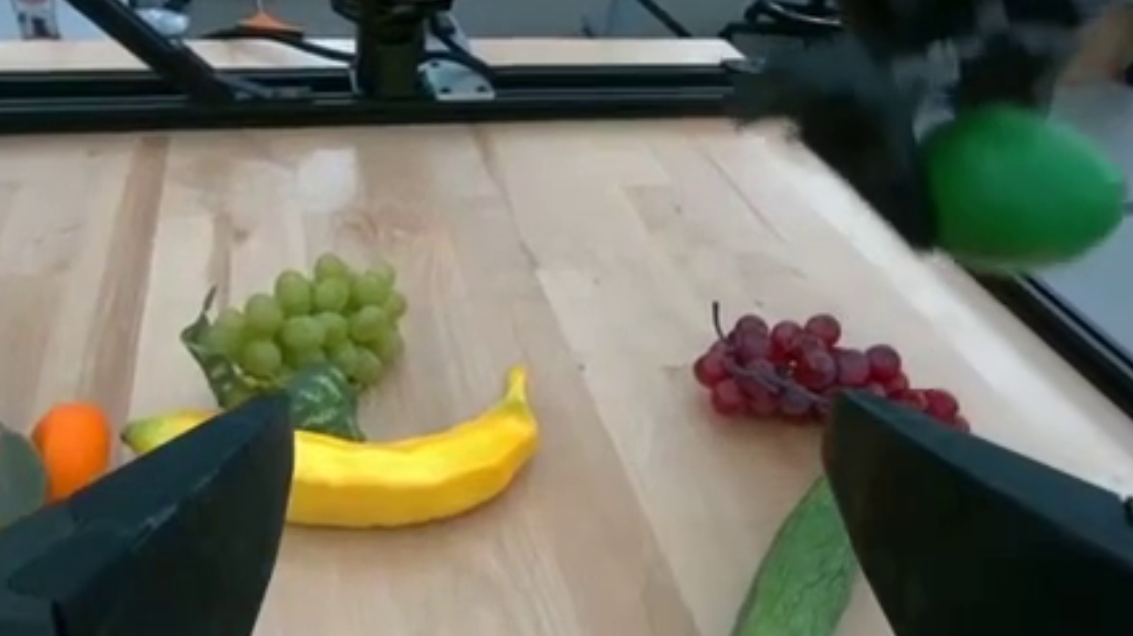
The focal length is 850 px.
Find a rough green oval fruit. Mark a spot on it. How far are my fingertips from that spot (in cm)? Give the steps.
Where the fingertips would meet: at (556, 422), depth ≈ 10.9 cm
Rough green oval fruit: at (1023, 180), depth ≈ 32.8 cm
Ahead = object depth - fingertip depth = 32.8 - 10.9 = 21.9 cm
Right of the fingertips ≈ 20.4 cm
Down from the fingertips ≈ -5.7 cm
Total distance = sqrt(ahead^2 + right^2 + down^2) = sqrt(21.9^2 + 20.4^2 + (-5.7)^2) = 30.5 cm
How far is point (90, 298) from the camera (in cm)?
48.4
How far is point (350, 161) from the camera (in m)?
0.635
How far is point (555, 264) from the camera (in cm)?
54.7
